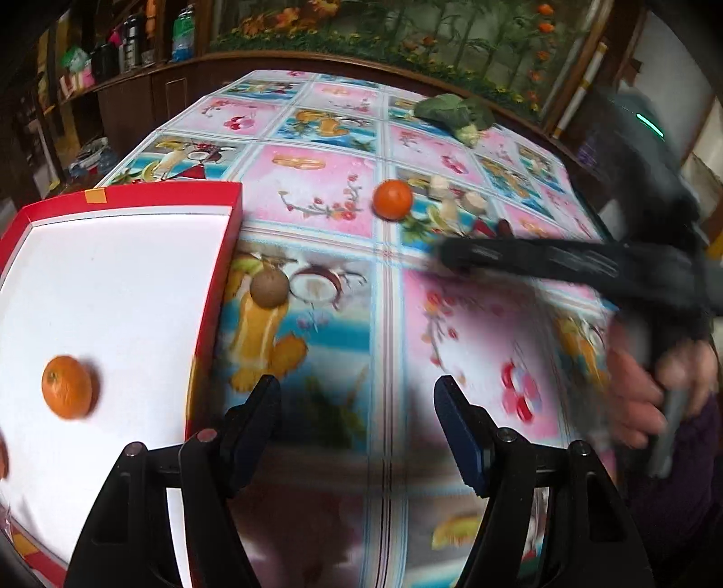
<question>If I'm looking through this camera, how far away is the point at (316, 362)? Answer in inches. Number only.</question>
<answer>5.8</answer>
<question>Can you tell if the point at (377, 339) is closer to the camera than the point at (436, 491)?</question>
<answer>nope</answer>
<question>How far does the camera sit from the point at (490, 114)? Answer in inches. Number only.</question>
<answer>14.7</answer>
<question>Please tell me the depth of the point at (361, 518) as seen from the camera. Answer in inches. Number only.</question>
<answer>4.1</answer>
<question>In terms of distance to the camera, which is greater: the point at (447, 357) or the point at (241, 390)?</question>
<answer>point at (447, 357)</answer>
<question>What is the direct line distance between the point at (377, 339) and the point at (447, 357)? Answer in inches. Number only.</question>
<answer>1.8</answer>
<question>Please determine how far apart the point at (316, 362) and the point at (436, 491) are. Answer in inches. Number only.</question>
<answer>3.8</answer>
